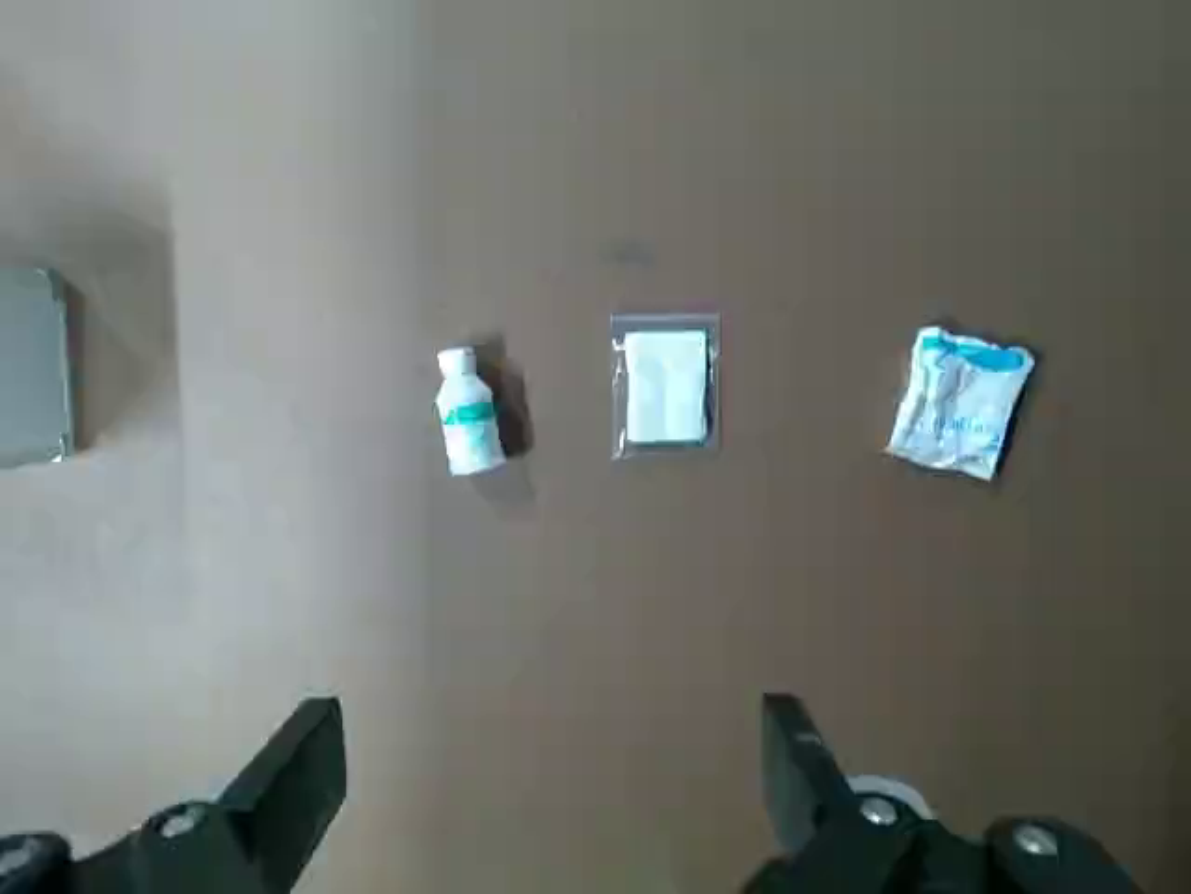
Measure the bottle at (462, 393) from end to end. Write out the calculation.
True span ≈ 10.0 cm
Edge pixels: (453, 349), (479, 471)
Apparent span = √((479 - 453)² + (471 - 349)²) = 125 px
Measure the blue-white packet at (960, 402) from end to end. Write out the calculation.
True span ≈ 10.9 cm
Edge pixels: (943, 469), (977, 339)
Apparent span = √((977 - 943)² + (469 - 339)²) = 134 px
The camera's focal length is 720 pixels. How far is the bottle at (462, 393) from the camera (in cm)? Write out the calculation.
Depth = focal length × true span / apparent span = 720 × 10.0 / 125 = 57.6 cm
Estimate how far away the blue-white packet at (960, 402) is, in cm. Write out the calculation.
Depth = focal length × true span / apparent span = 720 × 10.9 / 134 = 58.6 cm
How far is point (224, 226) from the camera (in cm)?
60.0
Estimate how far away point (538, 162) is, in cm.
58.1
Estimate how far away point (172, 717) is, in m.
0.66
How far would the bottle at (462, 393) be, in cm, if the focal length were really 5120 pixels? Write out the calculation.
Depth = focal length × true span / apparent span = 5120 × 10.0 / 125 = 409.6 cm
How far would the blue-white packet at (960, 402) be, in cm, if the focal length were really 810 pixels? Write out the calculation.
Depth = focal length × true span / apparent span = 810 × 10.9 / 134 = 65.9 cm
